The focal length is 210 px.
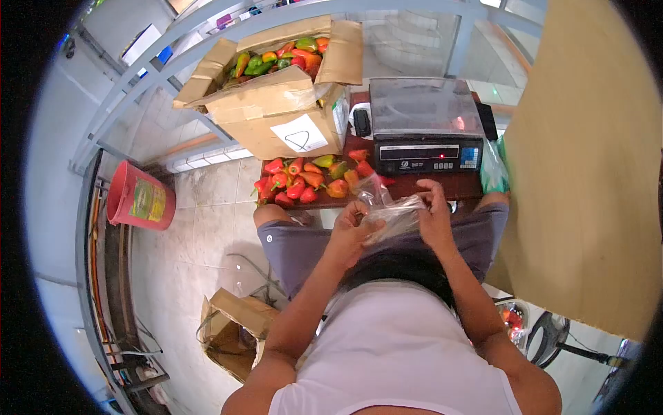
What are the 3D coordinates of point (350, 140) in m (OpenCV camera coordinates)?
(-0.004, -0.187, 0.699)

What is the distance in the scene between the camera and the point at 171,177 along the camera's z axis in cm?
146.8

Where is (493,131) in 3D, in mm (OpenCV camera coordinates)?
(530, -242, 642)

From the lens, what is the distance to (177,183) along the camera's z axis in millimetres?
1402

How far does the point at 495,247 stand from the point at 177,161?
2.054 m

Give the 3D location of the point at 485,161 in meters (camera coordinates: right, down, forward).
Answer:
(0.423, -0.109, 0.569)

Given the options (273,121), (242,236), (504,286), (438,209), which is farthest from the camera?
(242,236)

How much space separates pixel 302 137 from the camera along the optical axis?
1.809 ft

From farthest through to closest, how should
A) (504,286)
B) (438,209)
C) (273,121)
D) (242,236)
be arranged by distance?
(242,236), (504,286), (273,121), (438,209)

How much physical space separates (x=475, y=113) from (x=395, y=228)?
0.462m

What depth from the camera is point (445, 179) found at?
0.627m

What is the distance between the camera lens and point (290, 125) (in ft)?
1.612

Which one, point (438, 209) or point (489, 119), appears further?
point (489, 119)

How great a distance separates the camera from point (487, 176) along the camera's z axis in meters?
0.531

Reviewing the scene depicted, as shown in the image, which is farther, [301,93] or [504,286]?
[504,286]

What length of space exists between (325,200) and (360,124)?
0.938 ft

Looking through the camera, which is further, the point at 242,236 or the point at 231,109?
the point at 242,236

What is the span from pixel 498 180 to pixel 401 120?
1.259ft

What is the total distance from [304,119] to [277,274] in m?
0.404

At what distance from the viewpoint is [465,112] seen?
55.3 cm

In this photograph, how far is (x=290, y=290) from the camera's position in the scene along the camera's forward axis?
0.492 meters

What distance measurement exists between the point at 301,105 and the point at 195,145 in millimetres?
1271

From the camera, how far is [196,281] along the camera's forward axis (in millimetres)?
1105
